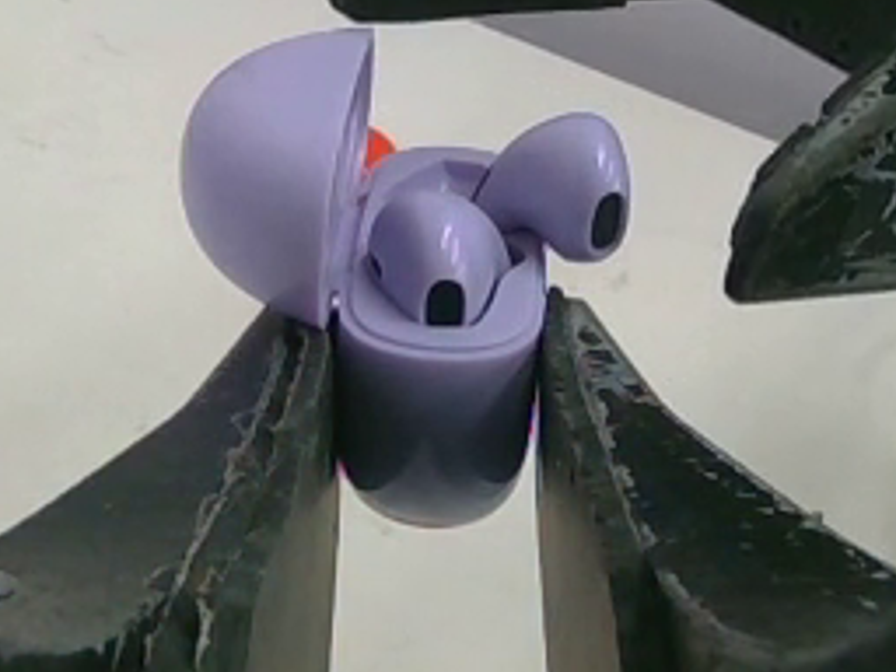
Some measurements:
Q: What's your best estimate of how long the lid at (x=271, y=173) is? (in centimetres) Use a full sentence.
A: At its longest, the lid at (x=271, y=173) measures roughly 2.6 centimetres.
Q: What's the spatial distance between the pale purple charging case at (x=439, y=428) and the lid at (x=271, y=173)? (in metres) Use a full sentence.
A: The pale purple charging case at (x=439, y=428) and the lid at (x=271, y=173) sit about 0.029 metres from each other.
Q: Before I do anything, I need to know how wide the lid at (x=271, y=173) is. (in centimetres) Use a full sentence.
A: The lid at (x=271, y=173) measures 1.7 centimetres across.
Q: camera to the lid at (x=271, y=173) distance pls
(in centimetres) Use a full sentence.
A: The lid at (x=271, y=173) sits 12.9 centimetres from the camera.
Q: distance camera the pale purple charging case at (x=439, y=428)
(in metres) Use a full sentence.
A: The camera sees the pale purple charging case at (x=439, y=428) at a depth of 0.130 metres.
